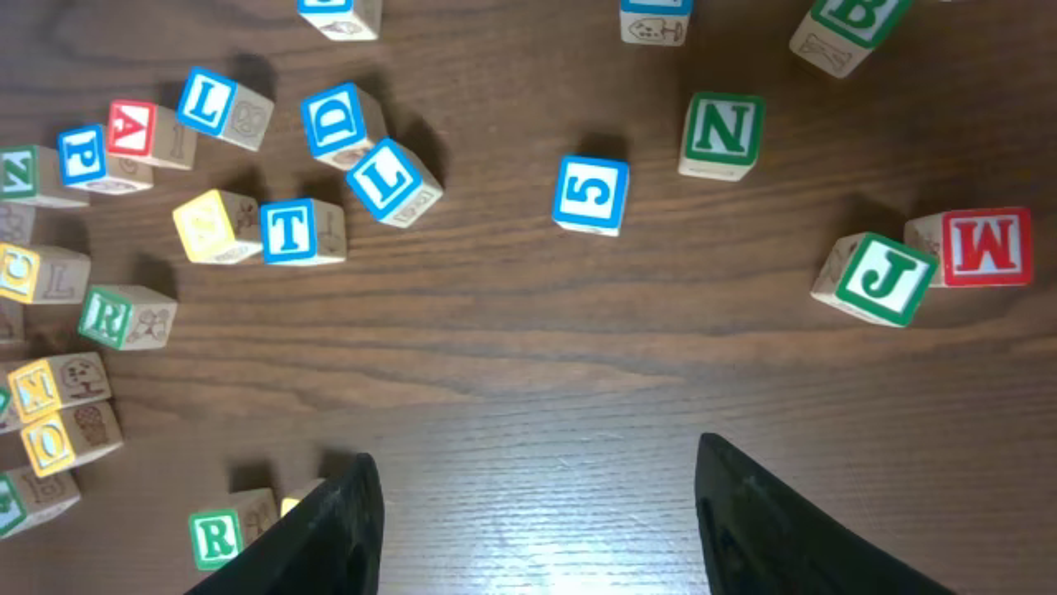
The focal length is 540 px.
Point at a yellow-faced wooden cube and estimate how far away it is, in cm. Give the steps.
Position in the image: (218, 222)
Edges: (213, 190), (221, 262)
Size in the image = √((221 - 213)² + (262 - 190)²) = 72 px
Real size ≈ 3.8 cm
Depth = focal length × real size / size in the image = 540 × 3.8 / 72 = 28.5 cm
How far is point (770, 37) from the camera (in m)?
0.250
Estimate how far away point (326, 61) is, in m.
0.297
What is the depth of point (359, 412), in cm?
29.4
